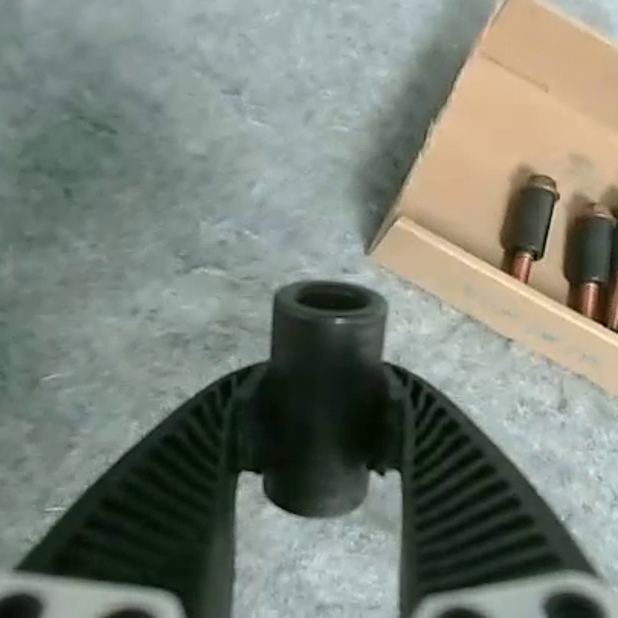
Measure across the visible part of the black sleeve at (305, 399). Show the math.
Actual size ≈ 2.5 cm
Opposite edges: (247, 399), (400, 399)
Size in pixels = 400 - 247 = 153 px
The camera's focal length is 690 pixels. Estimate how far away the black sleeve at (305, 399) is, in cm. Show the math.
Depth = focal length * actual size / size in pixels = 690 * 2.5 / 153 = 11.3 cm
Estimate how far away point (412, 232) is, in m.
0.289
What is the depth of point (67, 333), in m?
0.292
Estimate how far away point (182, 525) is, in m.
0.086
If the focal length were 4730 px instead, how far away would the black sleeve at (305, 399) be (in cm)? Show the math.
Depth = focal length * actual size / size in pixels = 4730 * 2.5 / 153 = 77.3 cm
